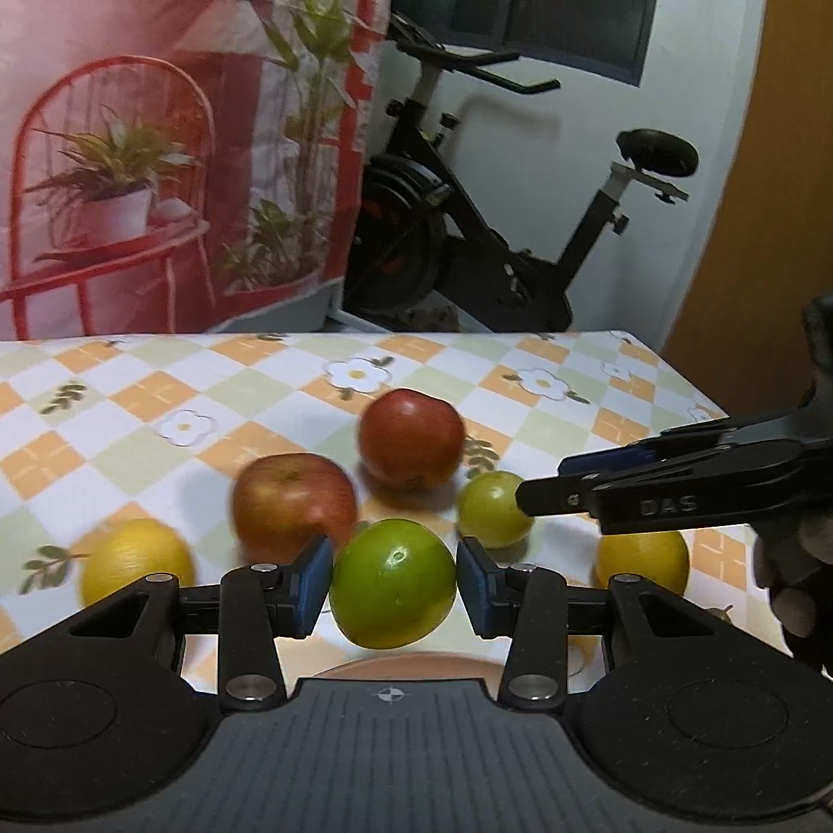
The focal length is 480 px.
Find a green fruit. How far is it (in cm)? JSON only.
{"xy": [491, 516], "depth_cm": 26.5}
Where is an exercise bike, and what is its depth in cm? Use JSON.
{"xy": [406, 255], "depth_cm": 132.1}
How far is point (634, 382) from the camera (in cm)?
49.6
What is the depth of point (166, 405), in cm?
34.3
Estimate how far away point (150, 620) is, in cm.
7.7
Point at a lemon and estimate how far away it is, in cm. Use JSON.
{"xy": [139, 548], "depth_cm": 18.4}
